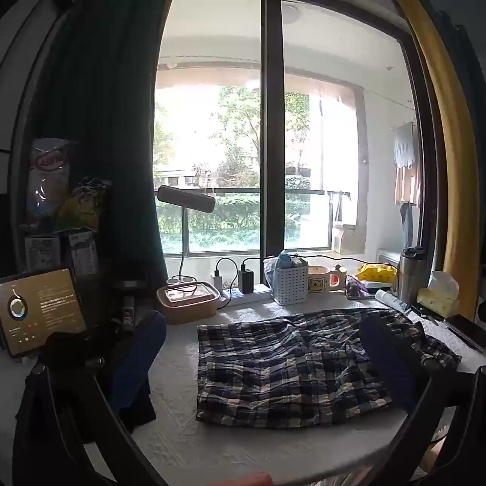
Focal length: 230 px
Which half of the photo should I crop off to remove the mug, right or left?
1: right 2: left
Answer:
1
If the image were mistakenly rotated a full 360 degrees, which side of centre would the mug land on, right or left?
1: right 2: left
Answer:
1
